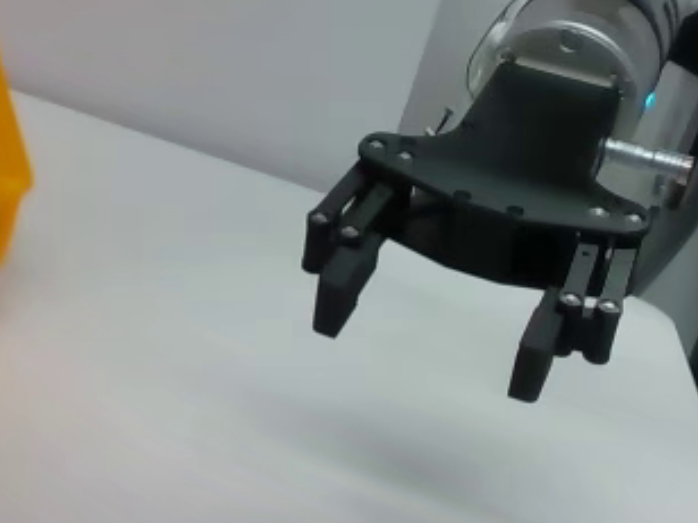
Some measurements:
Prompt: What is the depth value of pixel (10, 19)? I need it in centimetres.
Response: approx. 86.3 cm

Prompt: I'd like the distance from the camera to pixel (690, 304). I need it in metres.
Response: approx. 2.142 m

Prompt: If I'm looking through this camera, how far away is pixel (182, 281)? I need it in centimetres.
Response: approx. 65.7 cm

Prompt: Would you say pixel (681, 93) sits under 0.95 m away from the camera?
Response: no

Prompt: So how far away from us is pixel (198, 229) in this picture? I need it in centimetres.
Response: approx. 72.8 cm

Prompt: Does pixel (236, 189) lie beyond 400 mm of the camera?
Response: yes

